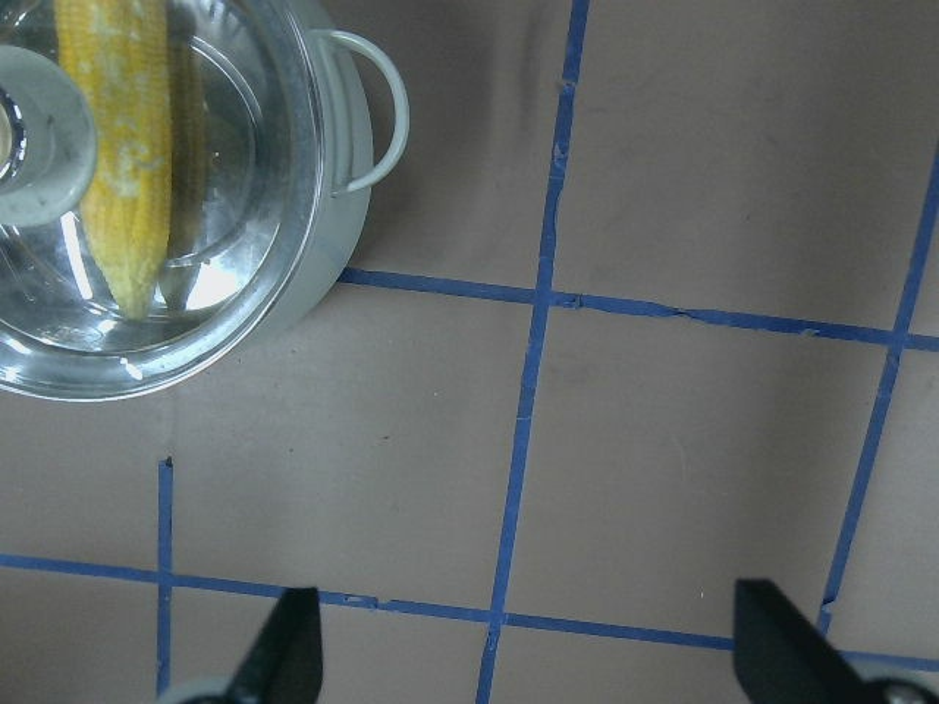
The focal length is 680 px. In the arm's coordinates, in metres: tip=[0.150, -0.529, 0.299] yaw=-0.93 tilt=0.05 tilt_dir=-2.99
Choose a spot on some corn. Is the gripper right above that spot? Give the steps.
Corn: at (112, 40)
Going straight down, the gripper lands at: (502, 367)
Gap right in the picture ≈ -0.187 m
Gap up in the picture ≈ 0.186 m
Picture right, in the arm's axes = (cos(yaw), sin(yaw)) = (cos(-0.93), sin(-0.93)) = (0.598, -0.802)
Picture up, in the arm's axes = (-sin(yaw), cos(yaw)) = (0.802, 0.598)
Move = gap right * picture right + gap up * picture up = -0.187 * (0.598, -0.802) + 0.186 * (0.802, 0.598) = (0.037, 0.261) m
Target = tip + move = (0.150, -0.529) + (0.037, 0.261) = (0.187, -0.268) m
Distance to move = sqrt(0.037^2 + 0.261^2) = 0.264 m
Lined up (within 0.02 m)? 0.264 >= 0.02, so no
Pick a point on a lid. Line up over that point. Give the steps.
Lid: at (157, 118)
Going straight down, the gripper lands at: (502, 367)
Gap right in the picture ≈ -0.175 m
Gap up in the picture ≈ 0.152 m
Picture right, in the arm's axes = (cos(yaw), sin(yaw)) = (cos(-0.93), sin(-0.93)) = (0.598, -0.802)
Picture up, in the arm's axes = (-sin(yaw), cos(yaw)) = (0.802, 0.598)
Move = gap right * picture right + gap up * picture up = -0.175 * (0.598, -0.802) + 0.152 * (0.802, 0.598) = (0.017, 0.231) m
Target = tip + move = (0.150, -0.529) + (0.017, 0.231) = (0.167, -0.298) m
Distance to move = sqrt(0.017^2 + 0.231^2) = 0.232 m
Already lined up (within 0.02 m)? 0.232 >= 0.02, so no
